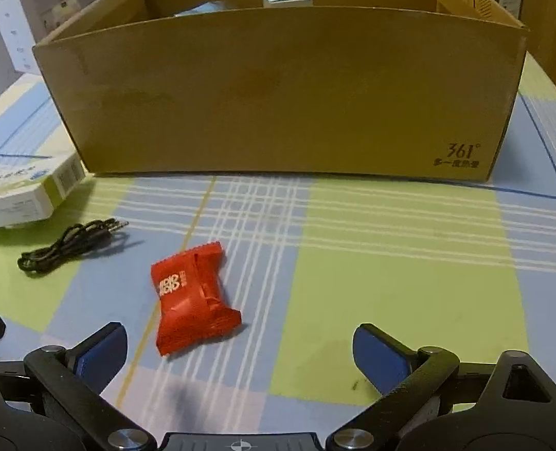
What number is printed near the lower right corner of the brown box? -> 361, with a degree sign
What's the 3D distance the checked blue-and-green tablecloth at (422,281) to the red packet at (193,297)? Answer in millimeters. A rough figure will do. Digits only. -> 135
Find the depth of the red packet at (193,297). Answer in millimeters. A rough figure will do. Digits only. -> 196
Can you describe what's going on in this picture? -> A black two-fingered gripper is open above a table where a small red packet lies. Behind the packet is a big brown cardboard box, and off to the left are a dark bundled item and part of a white and green box.
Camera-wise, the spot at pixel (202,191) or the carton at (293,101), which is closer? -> carton at (293,101)
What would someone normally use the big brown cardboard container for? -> Storing or carrying things
